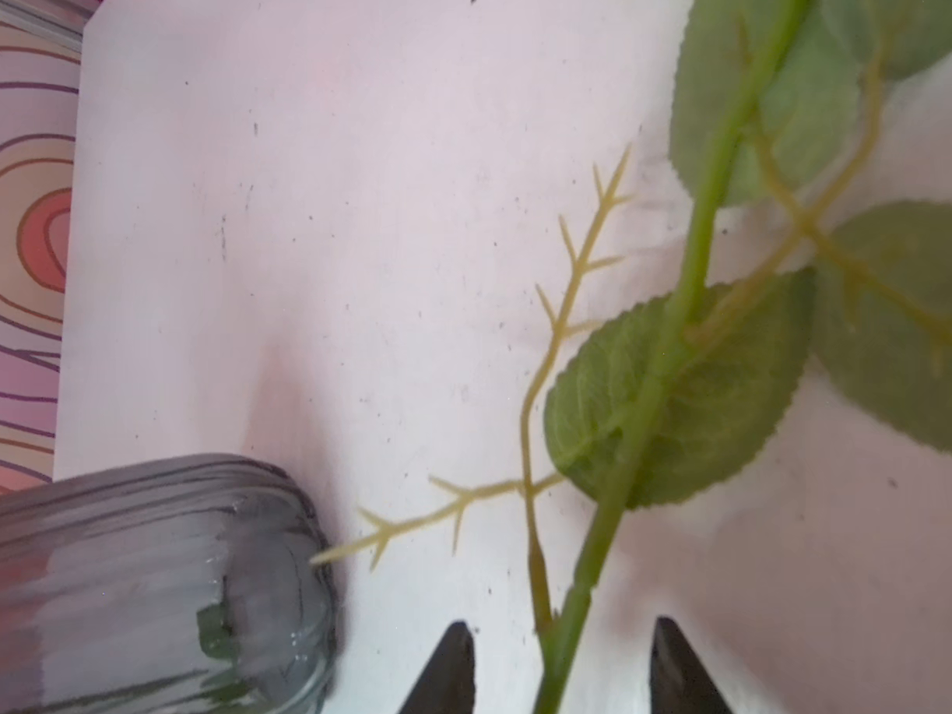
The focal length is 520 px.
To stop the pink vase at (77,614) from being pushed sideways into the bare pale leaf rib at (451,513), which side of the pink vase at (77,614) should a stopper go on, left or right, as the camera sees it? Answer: Right
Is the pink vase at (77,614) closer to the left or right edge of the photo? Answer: Left
